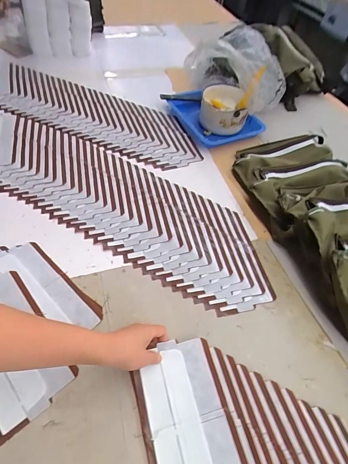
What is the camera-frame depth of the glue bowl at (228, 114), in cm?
78.6
